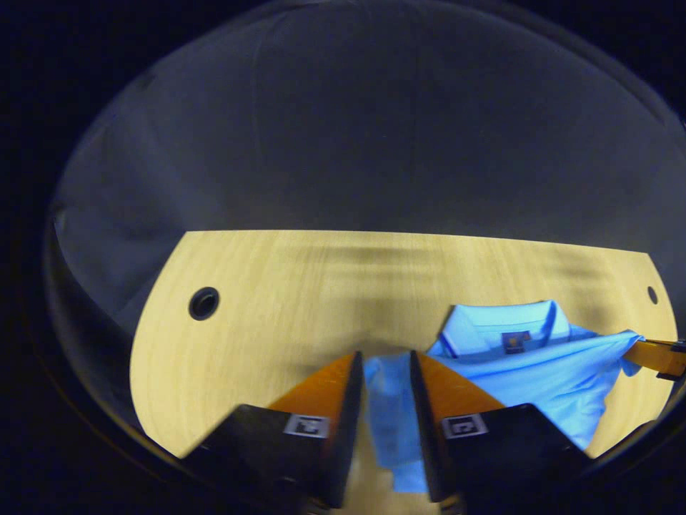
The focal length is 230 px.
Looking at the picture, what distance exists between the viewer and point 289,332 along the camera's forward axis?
0.231 meters

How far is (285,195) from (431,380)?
0.258 meters

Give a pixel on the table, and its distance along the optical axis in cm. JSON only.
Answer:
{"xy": [273, 286], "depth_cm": 27.4}

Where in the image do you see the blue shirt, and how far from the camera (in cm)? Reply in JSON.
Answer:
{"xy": [537, 372], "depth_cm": 12.5}

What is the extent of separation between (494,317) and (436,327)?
61 millimetres

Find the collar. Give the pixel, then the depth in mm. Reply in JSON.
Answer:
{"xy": [501, 318], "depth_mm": 177}

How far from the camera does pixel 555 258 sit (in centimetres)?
22.0

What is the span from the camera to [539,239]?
24.4 cm

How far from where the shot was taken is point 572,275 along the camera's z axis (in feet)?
0.638

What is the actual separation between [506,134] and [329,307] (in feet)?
0.876

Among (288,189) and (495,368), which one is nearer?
(495,368)

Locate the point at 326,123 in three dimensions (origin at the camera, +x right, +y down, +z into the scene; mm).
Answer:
(-21, -133, 170)

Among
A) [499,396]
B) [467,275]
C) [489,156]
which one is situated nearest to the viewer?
[499,396]

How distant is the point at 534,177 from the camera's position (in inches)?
6.40

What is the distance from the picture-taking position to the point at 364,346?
7.98 inches

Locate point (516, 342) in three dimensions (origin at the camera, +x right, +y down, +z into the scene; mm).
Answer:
(161, 94, 157)

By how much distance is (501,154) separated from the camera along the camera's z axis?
15.5cm

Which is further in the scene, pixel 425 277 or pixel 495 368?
pixel 425 277

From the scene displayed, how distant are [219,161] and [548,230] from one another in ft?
1.443

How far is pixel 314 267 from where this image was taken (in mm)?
286
